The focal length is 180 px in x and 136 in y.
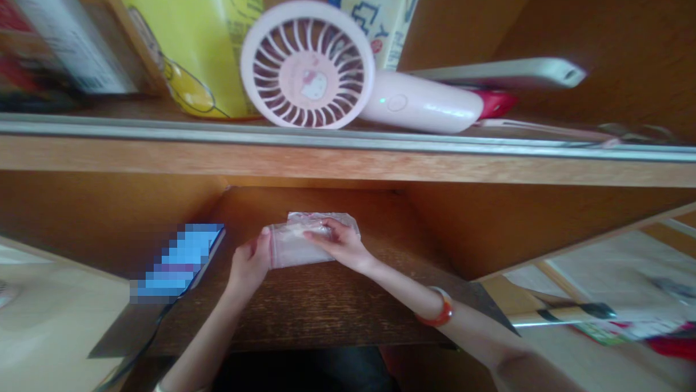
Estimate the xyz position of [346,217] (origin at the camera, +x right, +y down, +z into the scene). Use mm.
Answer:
(-6, 75, 481)

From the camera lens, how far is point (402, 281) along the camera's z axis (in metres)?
0.268

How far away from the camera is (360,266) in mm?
263

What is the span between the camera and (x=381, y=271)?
266 mm

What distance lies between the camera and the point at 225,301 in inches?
8.17

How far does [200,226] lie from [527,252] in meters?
0.518

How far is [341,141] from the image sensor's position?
0.093 meters

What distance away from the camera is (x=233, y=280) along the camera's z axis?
0.748 feet

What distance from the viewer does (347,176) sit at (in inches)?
4.29

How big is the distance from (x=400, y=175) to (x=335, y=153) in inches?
1.74

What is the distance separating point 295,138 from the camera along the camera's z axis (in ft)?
0.291

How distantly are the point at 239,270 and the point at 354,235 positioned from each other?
17.6cm

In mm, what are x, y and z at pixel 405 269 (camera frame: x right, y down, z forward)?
(113, 195, 384)

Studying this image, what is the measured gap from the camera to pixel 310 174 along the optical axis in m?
0.105

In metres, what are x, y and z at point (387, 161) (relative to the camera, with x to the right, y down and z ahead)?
(0.021, -0.026, 0.104)
